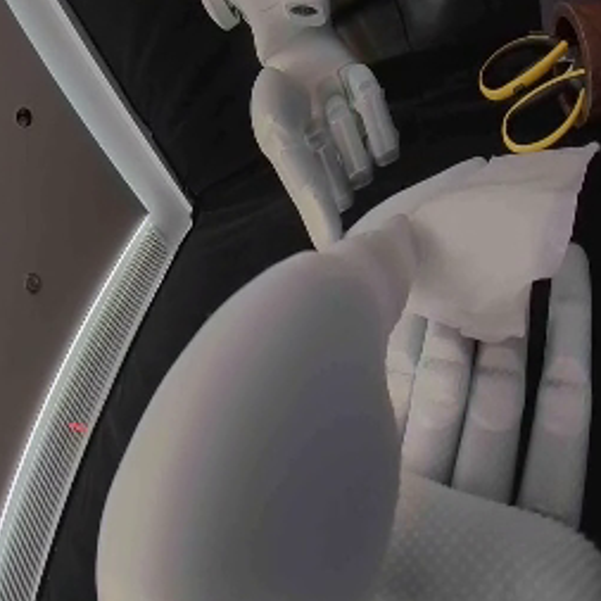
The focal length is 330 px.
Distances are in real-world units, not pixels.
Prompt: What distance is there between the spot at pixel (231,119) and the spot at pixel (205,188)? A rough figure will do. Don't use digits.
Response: Thirty-seven centimetres.

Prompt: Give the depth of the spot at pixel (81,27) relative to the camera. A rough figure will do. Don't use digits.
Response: One hundred seven centimetres.

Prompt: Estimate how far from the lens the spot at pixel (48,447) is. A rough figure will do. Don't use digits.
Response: Ninety-six centimetres.

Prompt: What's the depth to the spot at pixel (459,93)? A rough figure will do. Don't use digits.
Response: Ninety-one centimetres.

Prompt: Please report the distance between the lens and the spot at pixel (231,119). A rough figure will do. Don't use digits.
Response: One hundred twenty-seven centimetres.

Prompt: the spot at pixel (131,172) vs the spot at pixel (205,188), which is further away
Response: The spot at pixel (205,188).

